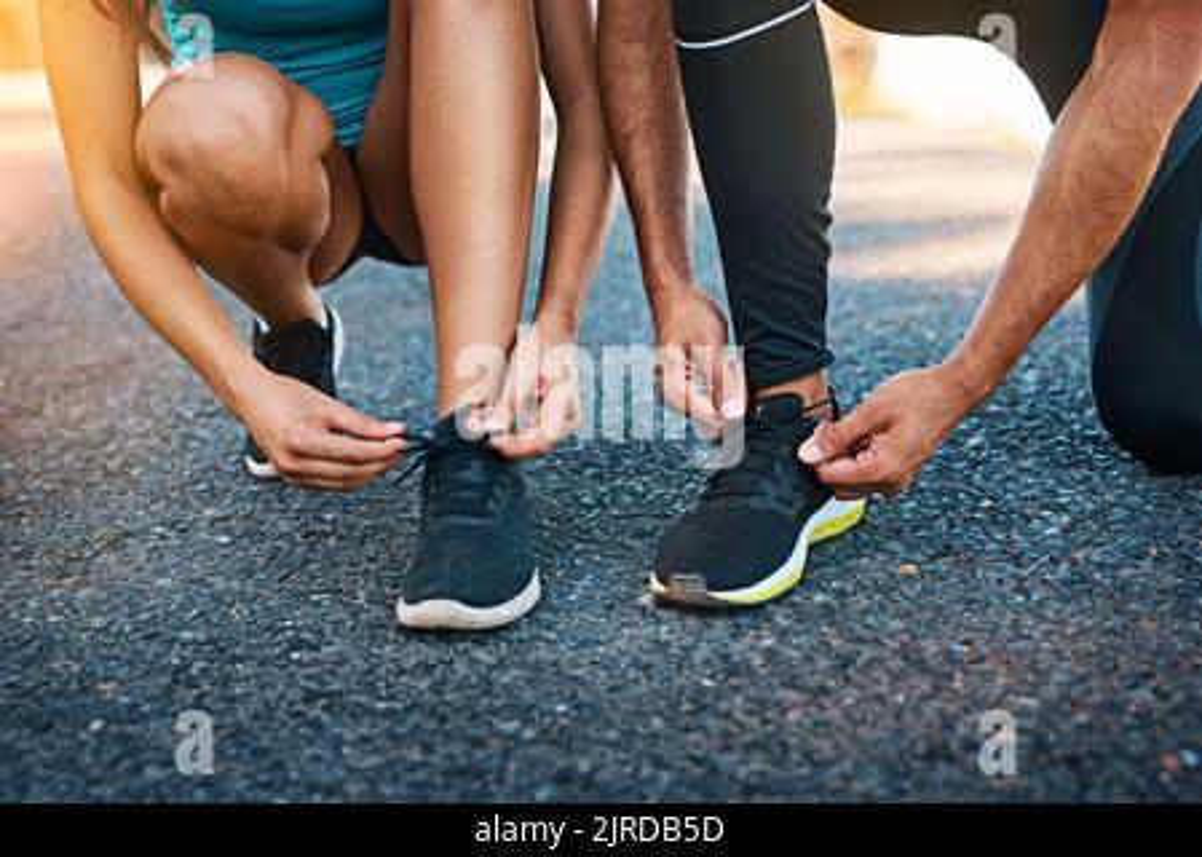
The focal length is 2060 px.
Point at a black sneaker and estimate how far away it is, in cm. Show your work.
Position in the image: (469, 539)
Edges: (453, 416), (469, 628)
Apparent size = √((469 − 453)² + (628 − 416)²) = 213 px
Real size ≈ 14.7 cm
Distance = focal length × real size / apparent size = 2060 × 14.7 / 213 = 142.2 cm
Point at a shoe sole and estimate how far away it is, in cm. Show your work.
Position in the image: (772, 582)
Edges: (657, 598), (863, 518)
Apparent size = √((863 − 657)² + (598 − 518)²) = 221 px
Real size ≈ 16.3 cm
Distance = focal length × real size / apparent size = 2060 × 16.3 / 221 = 151.9 cm
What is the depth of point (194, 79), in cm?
154.1
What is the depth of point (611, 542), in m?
1.573
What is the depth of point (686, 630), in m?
1.409
